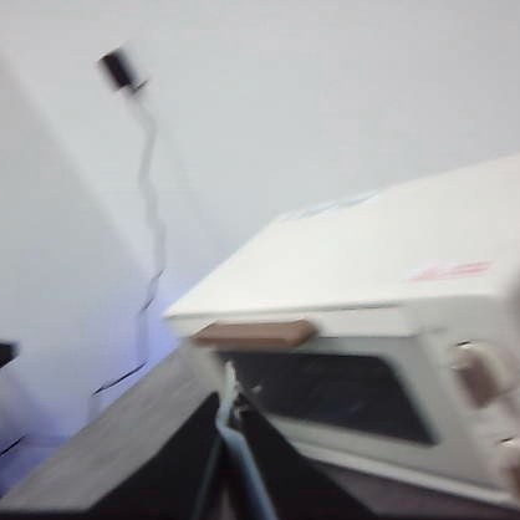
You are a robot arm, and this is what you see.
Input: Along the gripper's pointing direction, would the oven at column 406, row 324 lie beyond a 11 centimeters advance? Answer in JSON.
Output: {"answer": true}
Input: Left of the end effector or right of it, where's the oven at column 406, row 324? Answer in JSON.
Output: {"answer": "right"}
